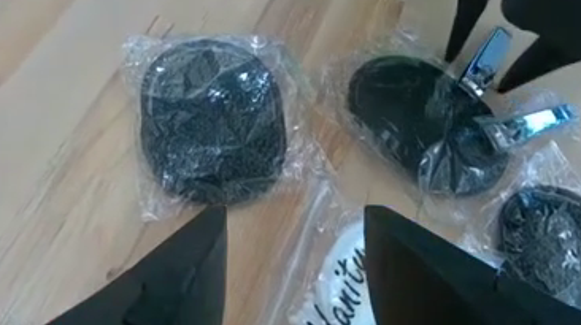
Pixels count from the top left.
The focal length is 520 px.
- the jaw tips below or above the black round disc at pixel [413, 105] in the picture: below
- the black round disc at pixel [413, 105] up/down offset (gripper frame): down 2.4 cm
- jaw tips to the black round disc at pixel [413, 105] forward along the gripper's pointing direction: 17.9 cm
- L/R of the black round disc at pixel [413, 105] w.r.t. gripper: right
